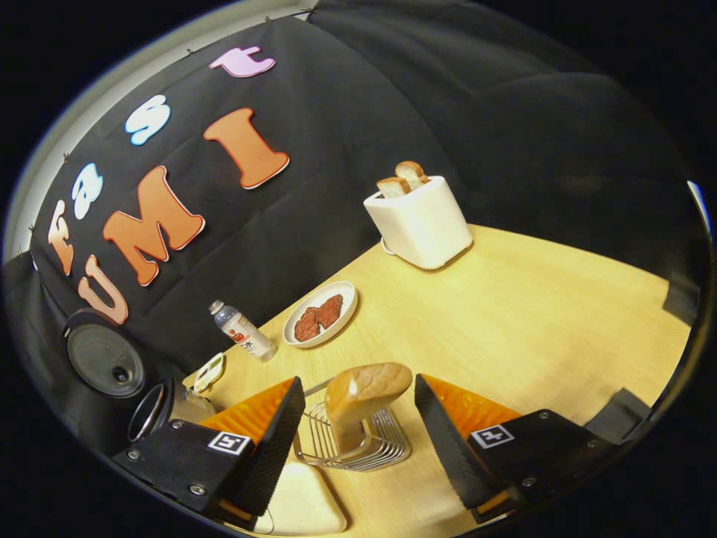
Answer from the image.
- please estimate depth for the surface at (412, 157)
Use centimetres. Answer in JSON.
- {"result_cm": 74.8}
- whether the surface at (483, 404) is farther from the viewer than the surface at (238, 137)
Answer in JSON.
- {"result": false}
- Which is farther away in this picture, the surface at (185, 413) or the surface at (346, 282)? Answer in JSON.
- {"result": "surface at (346, 282)"}
